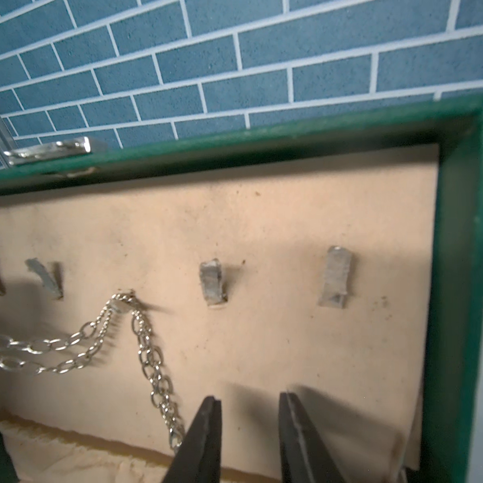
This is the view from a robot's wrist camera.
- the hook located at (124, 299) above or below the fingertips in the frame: above
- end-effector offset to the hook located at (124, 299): 0.050 metres to the left, 0.020 metres up, 0.030 metres forward
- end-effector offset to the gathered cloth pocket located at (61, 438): 0.098 metres to the left, 0.060 metres down, 0.024 metres forward
